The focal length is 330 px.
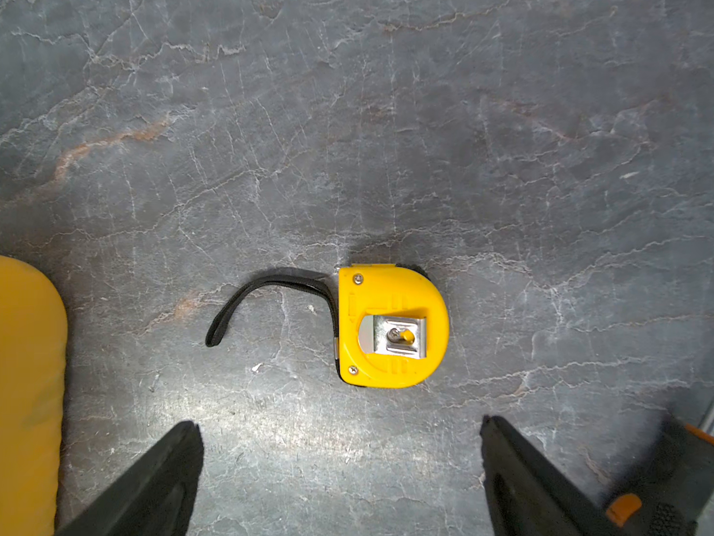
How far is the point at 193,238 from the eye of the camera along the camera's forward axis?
191mm

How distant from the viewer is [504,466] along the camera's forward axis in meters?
0.087

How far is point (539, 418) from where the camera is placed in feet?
0.609

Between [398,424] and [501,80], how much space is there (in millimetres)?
184

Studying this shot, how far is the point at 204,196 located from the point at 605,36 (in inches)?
8.94

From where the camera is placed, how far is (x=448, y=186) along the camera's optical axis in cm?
18.0

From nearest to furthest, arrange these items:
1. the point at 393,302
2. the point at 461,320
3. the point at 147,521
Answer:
the point at 147,521 → the point at 393,302 → the point at 461,320

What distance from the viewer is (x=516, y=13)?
17.1 centimetres

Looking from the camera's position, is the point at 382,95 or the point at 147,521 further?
the point at 382,95

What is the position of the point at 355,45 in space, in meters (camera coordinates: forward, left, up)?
(0.178, 0.001, 0.114)

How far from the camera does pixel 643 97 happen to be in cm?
17.1

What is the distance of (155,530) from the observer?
0.253 feet

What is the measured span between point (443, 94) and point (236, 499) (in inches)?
10.00

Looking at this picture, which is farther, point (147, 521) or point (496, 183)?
point (496, 183)

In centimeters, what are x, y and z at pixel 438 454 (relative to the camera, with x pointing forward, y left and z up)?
(19.1, -4.6, -9.9)

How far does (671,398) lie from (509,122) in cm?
15.8

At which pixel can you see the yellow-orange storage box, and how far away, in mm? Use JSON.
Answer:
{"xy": [5, 357], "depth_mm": 154}

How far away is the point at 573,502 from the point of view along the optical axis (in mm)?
68

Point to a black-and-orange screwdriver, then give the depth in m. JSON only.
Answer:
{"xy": [686, 464], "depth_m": 0.163}
